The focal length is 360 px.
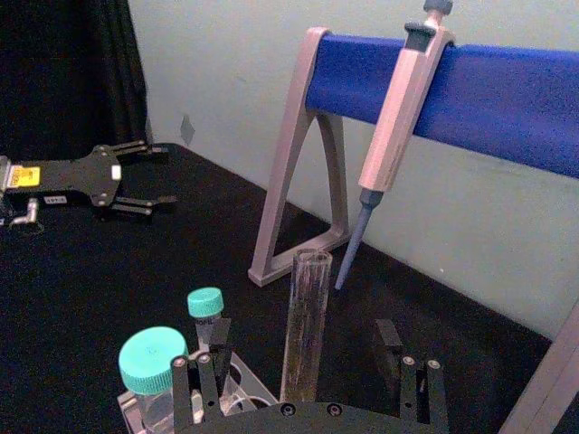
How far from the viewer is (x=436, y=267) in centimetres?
43.6

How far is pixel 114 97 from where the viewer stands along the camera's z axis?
871 millimetres

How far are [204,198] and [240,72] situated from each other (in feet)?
0.730

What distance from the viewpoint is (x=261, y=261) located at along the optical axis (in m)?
0.409

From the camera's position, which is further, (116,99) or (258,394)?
(116,99)

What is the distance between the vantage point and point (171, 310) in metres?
0.378

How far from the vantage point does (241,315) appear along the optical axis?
1.238 feet

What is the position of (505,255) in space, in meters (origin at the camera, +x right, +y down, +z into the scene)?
(0.228, 0.040, 0.370)

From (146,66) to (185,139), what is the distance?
215mm

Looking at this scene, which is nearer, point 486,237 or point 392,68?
point 392,68

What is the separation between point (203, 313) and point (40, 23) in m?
0.857

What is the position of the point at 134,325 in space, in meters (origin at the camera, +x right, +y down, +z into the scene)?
(-0.155, 0.109, 0.359)

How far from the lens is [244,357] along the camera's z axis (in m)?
0.331

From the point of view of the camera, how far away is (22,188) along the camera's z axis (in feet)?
1.061

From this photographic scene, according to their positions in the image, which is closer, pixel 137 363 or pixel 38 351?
pixel 137 363

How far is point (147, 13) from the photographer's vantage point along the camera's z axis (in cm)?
76.7

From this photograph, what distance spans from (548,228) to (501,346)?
12.4cm

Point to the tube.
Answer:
(304, 322)
